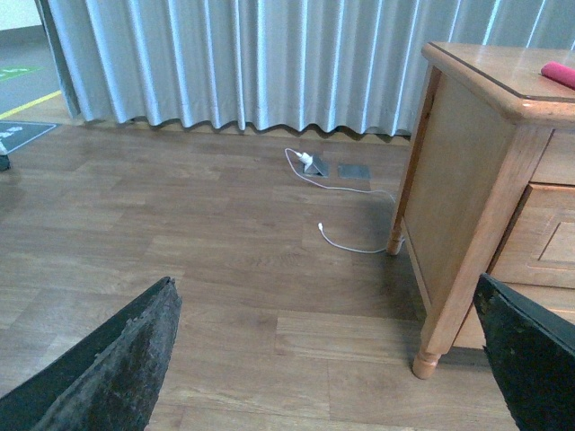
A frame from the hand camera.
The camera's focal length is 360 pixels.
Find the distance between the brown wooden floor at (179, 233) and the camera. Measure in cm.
The depth is 104.2 cm.

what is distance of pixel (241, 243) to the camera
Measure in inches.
Roughly 39.9 in from the viewpoint.

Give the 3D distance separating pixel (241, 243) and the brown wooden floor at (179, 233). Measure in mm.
Close to 188 mm.

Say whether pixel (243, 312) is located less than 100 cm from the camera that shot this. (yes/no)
Yes.

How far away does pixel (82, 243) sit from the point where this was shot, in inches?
Depth: 38.9 in.

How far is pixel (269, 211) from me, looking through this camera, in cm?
About 115.9 cm from the camera.

